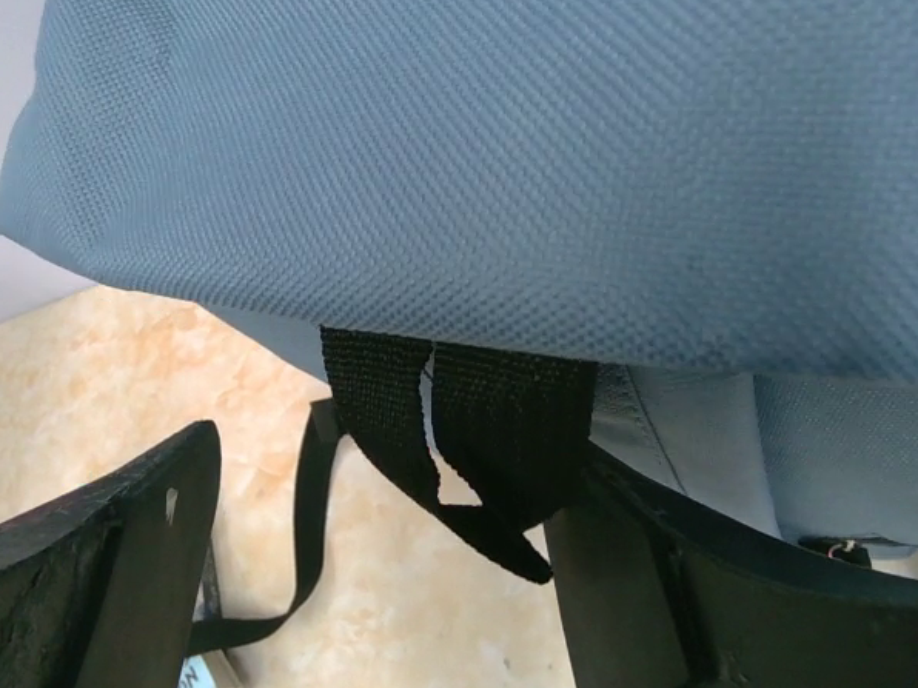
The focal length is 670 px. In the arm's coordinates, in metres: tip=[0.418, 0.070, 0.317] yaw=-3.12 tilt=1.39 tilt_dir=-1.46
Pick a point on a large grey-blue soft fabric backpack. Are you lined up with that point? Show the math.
Large grey-blue soft fabric backpack: at (618, 208)
Going straight down, the gripper lands at: (377, 431)
Gap right in the image ≈ 0.061 m
Gap up in the image ≈ -0.007 m, after correcting for the viewing angle (in raw pixels, the point is above the landing spot)
Image right, in the arm's axes = (cos(yaw), sin(yaw)) = (cos(-3.12), sin(-3.12)) = (-1.000, -0.022)
Image up, in the arm's axes = (-sin(yaw), cos(yaw)) = (0.022, -1.000)
Move = gap right · image right + gap up · image up = 0.061 · (-1.000, -0.022) + (-0.007) · (0.022, -1.000) = (-0.061, 0.006) m
Target = tip + move = (0.418, 0.070) + (-0.061, 0.006) = (0.357, 0.076) m
Distance to move = √((-0.061)² + 0.006²) = 0.061 m
Lined up (within 0.02 m)? 0.061 ≥ 0.02, so no
